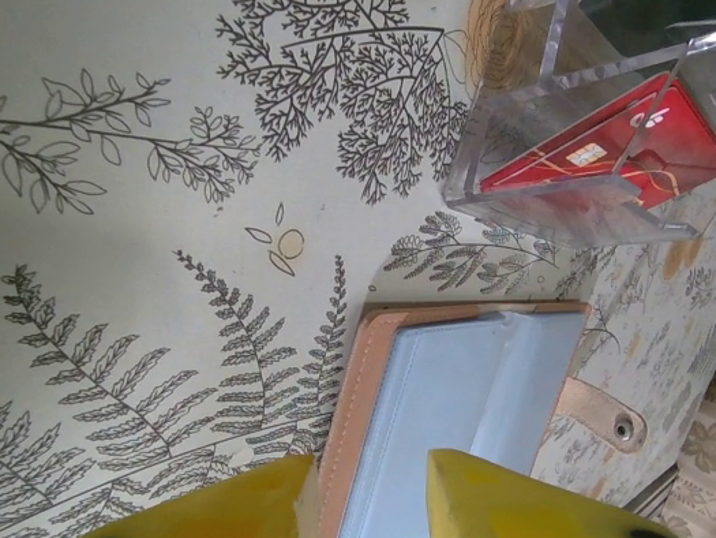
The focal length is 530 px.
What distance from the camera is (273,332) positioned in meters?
0.131

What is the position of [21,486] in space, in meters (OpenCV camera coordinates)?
(-0.065, 0.042, 0.100)

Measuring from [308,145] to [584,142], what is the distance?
7.6 cm

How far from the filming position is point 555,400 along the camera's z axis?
254 mm

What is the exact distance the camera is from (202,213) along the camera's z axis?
10.8 centimetres

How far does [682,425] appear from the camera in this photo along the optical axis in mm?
591

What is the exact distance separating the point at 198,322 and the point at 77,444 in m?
0.034

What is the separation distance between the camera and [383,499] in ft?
0.566

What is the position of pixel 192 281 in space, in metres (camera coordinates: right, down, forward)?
(-0.035, 0.003, 0.112)

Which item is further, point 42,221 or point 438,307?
point 438,307

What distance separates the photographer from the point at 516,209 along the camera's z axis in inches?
6.50

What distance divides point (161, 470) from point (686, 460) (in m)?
0.771

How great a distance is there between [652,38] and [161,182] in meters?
0.135

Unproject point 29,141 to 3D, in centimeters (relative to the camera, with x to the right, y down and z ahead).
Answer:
(-5.2, -2.0, 8.4)

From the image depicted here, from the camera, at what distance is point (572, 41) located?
143mm

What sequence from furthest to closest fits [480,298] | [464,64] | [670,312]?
1. [670,312]
2. [480,298]
3. [464,64]

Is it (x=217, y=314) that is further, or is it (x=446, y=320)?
(x=446, y=320)

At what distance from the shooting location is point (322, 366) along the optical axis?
14.8cm

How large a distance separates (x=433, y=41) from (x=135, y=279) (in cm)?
9.2

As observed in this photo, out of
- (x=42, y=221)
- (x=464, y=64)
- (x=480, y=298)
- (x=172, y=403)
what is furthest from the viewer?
(x=480, y=298)

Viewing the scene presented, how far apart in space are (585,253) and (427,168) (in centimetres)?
13.0

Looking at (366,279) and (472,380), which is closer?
(366,279)

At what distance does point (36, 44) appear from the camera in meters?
0.081
